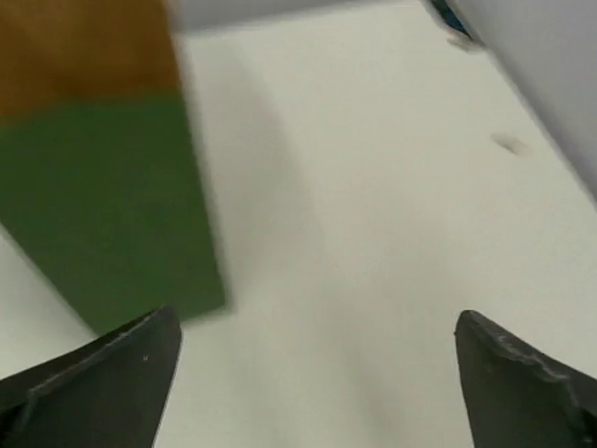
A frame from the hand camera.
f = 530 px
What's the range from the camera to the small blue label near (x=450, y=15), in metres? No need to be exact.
From the lens, the small blue label near (x=450, y=15) is about 0.69 m away.

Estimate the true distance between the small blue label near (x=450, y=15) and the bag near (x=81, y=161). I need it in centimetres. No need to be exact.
Measured point to point, the small blue label near (x=450, y=15) and the bag near (x=81, y=161) are 57 cm apart.

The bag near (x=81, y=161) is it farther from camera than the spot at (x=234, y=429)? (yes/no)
no

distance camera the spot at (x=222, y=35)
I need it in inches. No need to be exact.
The spot at (x=222, y=35) lies at roughly 26 in from the camera.

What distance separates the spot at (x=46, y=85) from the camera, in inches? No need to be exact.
Measured from the camera, the spot at (x=46, y=85) is 10 in away.

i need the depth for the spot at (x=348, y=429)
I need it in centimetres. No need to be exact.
Along the camera's viewing axis, the spot at (x=348, y=429) is 43 cm out.

